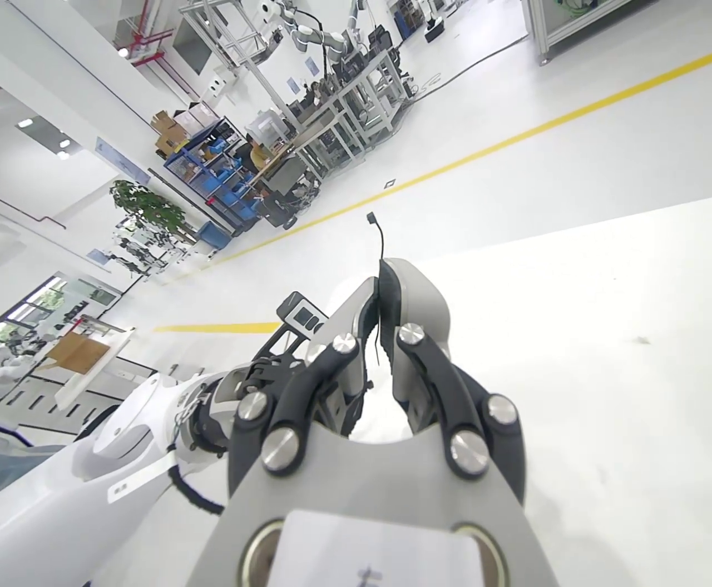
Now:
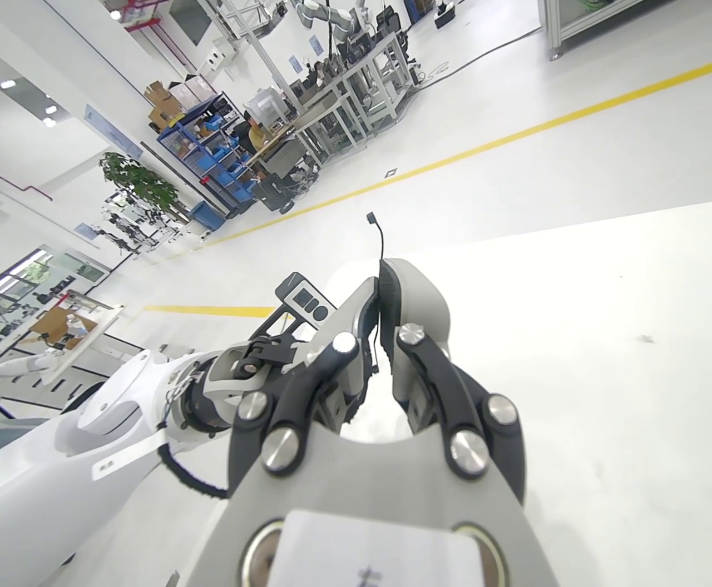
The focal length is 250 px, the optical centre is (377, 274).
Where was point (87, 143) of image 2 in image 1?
[98, 172]
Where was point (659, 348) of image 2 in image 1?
[657, 348]
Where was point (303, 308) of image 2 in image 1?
[303, 326]
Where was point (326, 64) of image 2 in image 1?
[322, 84]
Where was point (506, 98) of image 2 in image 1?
[499, 105]
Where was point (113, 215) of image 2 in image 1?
[124, 240]
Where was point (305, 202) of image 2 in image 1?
[307, 217]
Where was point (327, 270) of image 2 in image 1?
[332, 282]
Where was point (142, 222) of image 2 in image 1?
[151, 245]
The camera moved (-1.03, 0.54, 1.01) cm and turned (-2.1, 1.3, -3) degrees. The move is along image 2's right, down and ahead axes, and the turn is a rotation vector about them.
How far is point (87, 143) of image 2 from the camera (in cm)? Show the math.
Same point in image 1: (98, 172)
Lens distortion: small
Without the rotation = (98, 172) rotated by (2.1, -1.3, 3) degrees = (86, 143)
Parallax in x = 86 − 87 = -1 px, too small to triangulate
Depth by eye ≈ 456.4 cm
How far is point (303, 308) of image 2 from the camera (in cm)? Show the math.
Same point in image 1: (303, 326)
Lens distortion: small
Without the rotation = (303, 326) rotated by (2.1, -1.3, 3) degrees = (295, 313)
Parallax in x = 295 − 303 = -8 px, too small to triangulate
Depth by eye ≈ 25.6 cm
